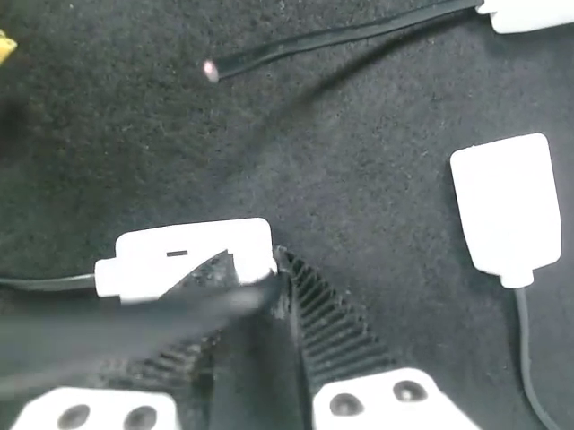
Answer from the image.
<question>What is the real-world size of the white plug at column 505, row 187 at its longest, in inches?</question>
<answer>2.2in or so.</answer>
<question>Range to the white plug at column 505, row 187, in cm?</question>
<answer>About 14.6cm.</answer>
